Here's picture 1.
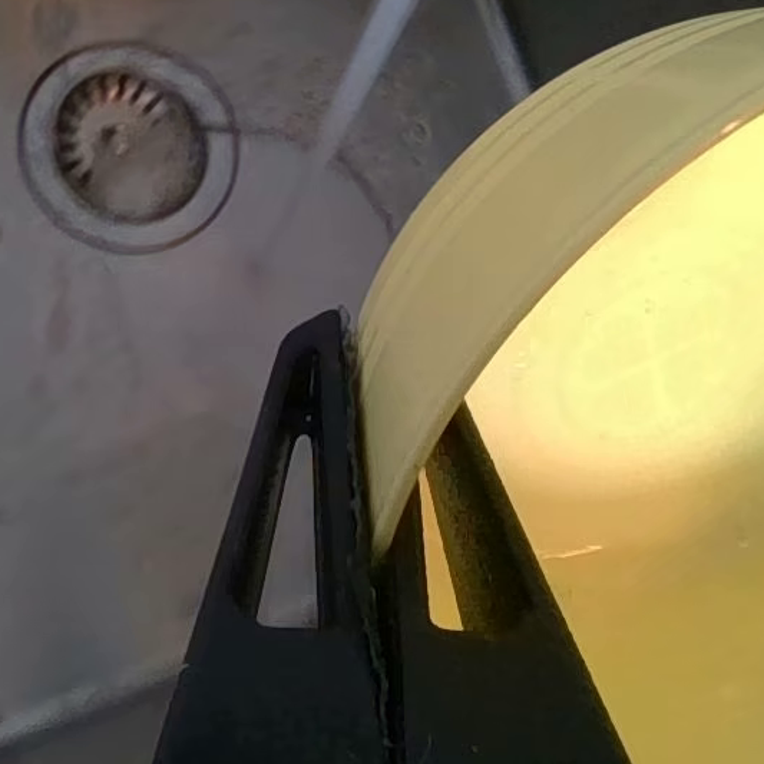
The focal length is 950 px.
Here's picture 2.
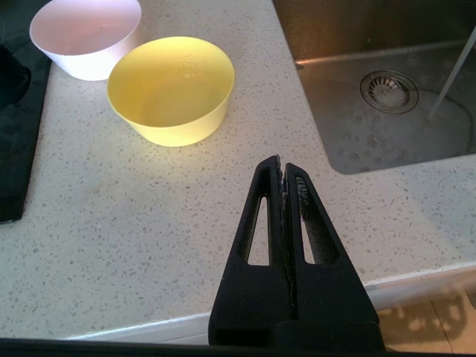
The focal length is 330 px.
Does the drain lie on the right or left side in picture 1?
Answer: left
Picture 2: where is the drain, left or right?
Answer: right
